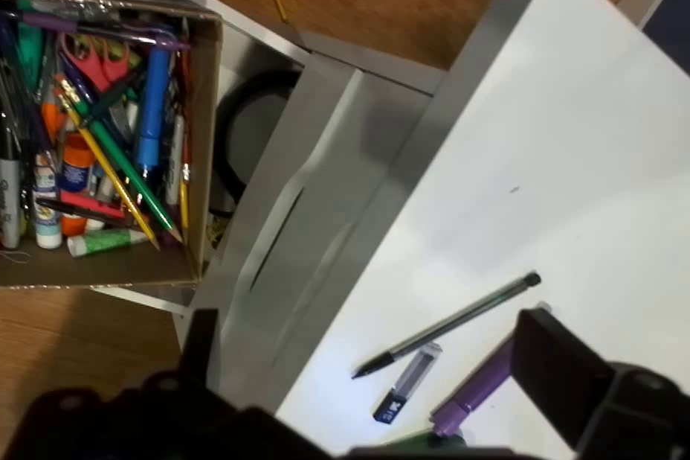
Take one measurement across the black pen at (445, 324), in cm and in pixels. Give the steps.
Physical size ≈ 14.3 cm
Endpoints: (352, 376), (538, 275)
Apparent size = √((538 - 352)² + (376 - 275)²) = 212 px
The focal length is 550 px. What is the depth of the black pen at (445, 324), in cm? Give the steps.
Distance = focal length × physical size / apparent size = 550 × 14.3 / 212 = 37.1 cm
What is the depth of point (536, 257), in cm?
36.5
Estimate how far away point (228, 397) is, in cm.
43.9
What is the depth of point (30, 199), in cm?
48.8
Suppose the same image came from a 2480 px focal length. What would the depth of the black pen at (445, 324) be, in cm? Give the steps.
Distance = focal length × physical size / apparent size = 2480 × 14.3 / 212 = 167.3 cm
